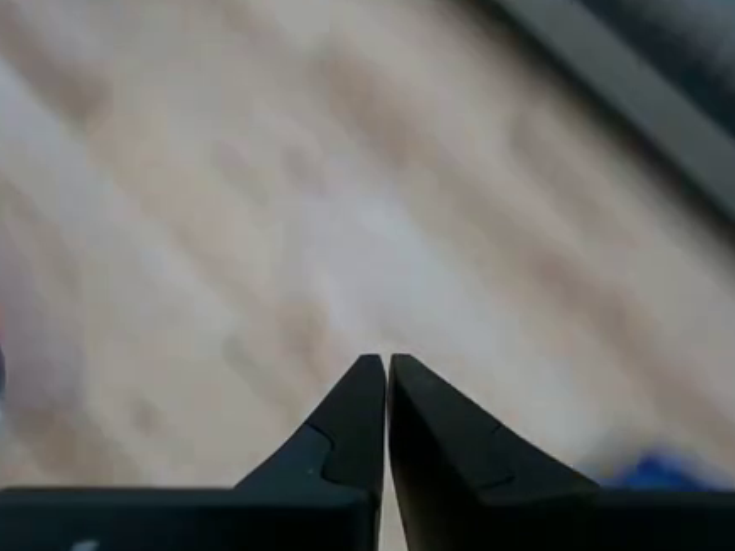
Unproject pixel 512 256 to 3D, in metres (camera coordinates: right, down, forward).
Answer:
(0.088, -0.012, 0.341)

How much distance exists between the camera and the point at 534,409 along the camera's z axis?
1.045ft

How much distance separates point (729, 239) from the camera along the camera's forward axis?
0.36 m

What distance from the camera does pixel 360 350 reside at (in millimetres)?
312

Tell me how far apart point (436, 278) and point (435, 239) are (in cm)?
2.4

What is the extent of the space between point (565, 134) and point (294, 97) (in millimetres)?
178

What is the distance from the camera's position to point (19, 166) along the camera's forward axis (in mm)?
312

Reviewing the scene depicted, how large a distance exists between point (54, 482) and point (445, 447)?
0.28 m

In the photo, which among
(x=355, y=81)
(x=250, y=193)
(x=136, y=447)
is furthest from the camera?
(x=355, y=81)

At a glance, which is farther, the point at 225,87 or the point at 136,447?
the point at 225,87

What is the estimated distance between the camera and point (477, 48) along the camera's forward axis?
0.38m

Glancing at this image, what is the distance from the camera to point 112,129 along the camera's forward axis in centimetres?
32.6

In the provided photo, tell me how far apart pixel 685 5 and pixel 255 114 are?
293 millimetres

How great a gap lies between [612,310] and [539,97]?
0.15 meters

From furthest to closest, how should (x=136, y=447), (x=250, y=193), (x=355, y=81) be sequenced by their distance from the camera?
(x=355, y=81) > (x=250, y=193) > (x=136, y=447)

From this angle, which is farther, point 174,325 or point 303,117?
point 303,117

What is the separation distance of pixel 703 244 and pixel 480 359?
0.551 ft

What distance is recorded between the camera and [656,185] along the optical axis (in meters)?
0.37

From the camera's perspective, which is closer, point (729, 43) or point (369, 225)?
point (369, 225)

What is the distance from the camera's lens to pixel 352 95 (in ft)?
1.16

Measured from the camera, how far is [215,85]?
34.2 centimetres

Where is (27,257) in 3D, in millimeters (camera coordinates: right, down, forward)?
(-194, -10, 299)

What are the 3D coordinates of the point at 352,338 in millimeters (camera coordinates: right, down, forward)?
(-9, 36, 313)
